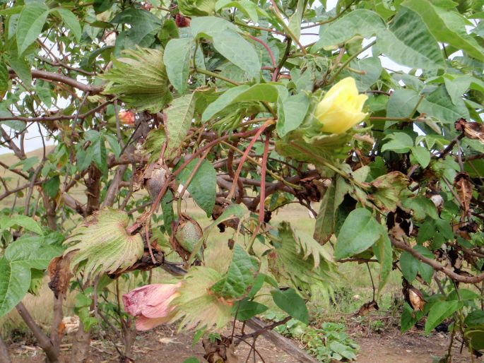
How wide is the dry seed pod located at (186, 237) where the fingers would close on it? Approximately 29 millimeters.
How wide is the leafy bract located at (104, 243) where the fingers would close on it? Approximately 51 millimeters.
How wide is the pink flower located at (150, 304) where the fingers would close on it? Approximately 32 millimeters.
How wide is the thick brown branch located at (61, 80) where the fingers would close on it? Approximately 11 millimeters.
